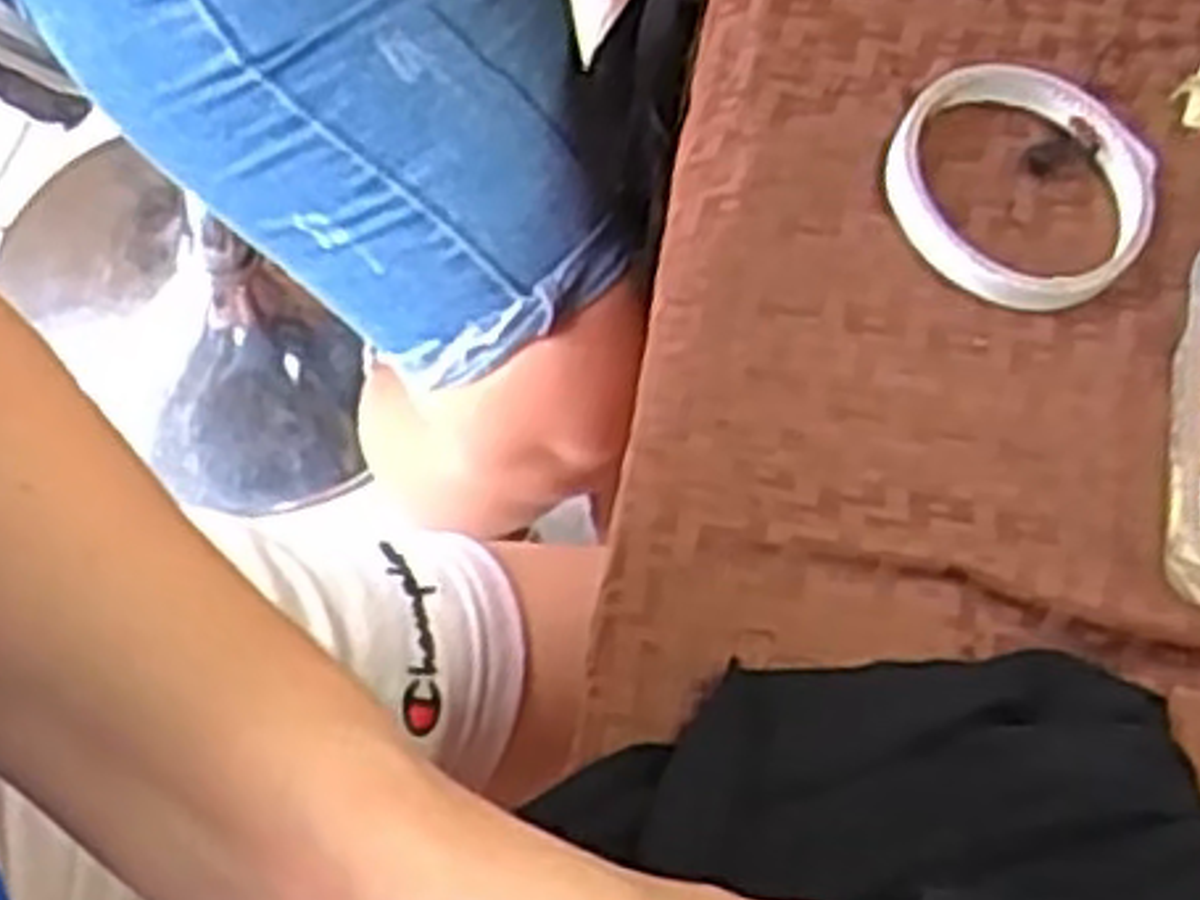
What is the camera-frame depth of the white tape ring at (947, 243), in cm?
49.3
